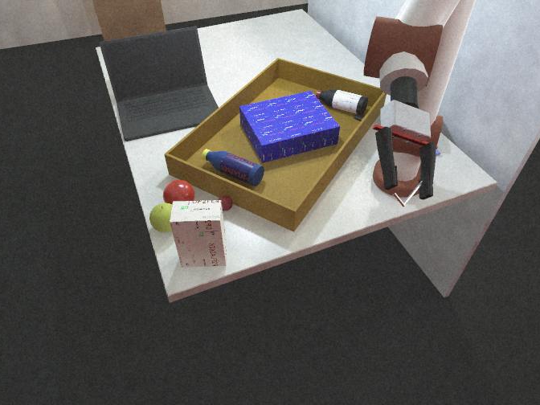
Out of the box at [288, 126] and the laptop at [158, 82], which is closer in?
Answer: box
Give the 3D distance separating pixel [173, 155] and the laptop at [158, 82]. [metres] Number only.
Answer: 0.40
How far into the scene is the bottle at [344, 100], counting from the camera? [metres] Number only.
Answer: 1.35
